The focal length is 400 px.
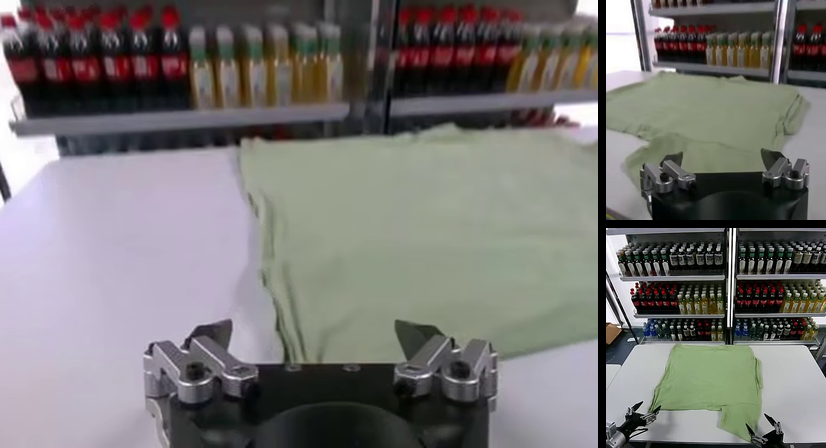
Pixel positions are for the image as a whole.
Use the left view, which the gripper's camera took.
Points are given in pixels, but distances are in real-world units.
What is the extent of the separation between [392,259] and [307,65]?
0.877 m

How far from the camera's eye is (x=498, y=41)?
1.193m

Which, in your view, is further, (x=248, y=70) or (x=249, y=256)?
(x=248, y=70)

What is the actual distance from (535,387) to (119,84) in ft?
3.536

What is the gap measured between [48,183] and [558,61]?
4.656ft

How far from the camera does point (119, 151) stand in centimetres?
121.7

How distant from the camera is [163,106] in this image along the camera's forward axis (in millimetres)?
1061

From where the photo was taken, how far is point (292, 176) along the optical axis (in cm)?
52.0

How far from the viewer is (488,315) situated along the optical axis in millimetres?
288

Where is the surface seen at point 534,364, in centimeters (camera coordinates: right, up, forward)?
(15.0, -8.9, 25.5)

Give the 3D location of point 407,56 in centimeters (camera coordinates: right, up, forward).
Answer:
(30.6, 47.2, 114.5)

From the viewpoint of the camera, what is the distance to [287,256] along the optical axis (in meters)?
0.359

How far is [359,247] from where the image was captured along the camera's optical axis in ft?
1.237

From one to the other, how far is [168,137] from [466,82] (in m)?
0.934

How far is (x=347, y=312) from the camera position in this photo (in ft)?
0.956

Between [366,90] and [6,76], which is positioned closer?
[366,90]

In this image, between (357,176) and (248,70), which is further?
(248,70)
